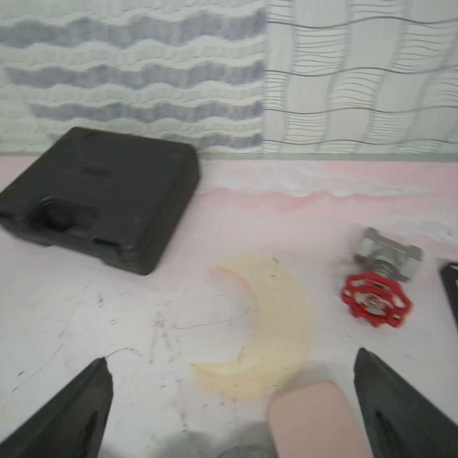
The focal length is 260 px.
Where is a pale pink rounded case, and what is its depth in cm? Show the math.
Location: (309, 420)
Edges: (273, 441), (353, 417)
Apparent size = √((353 - 273)² + (441 - 417)²) = 84 px
True size ≈ 6.9 cm
Distance = focal length · true size / apparent size = 260 · 6.9 / 84 = 21.4 cm
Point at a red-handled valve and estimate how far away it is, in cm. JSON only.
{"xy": [375, 297], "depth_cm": 25.8}
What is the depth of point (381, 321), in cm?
26.6
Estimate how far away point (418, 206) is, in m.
0.381
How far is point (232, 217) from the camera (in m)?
0.387
